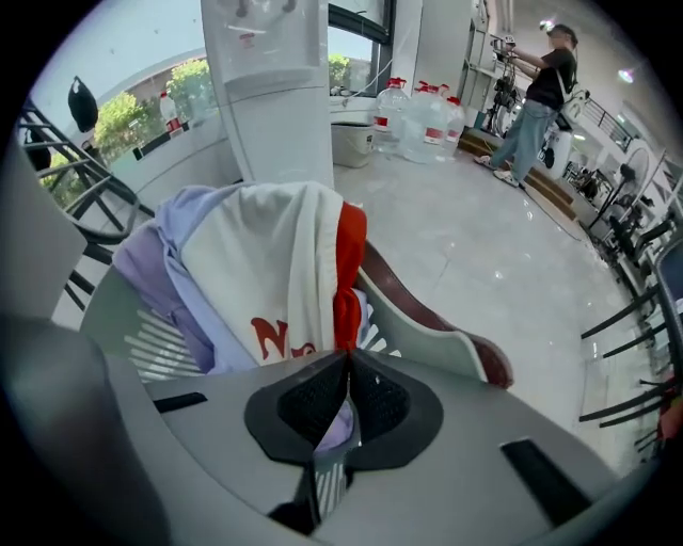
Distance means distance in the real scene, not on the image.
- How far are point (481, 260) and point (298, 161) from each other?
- about 68.4cm
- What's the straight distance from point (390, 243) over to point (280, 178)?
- about 40.3cm
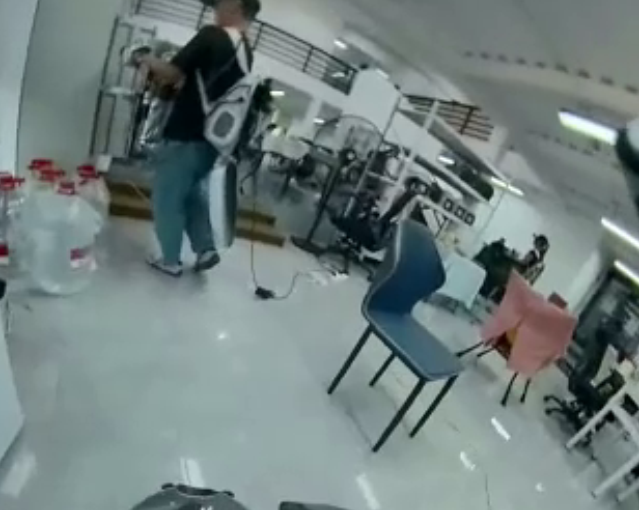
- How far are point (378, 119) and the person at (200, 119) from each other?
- about 652.8cm
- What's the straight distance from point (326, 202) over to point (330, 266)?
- about 81.7cm
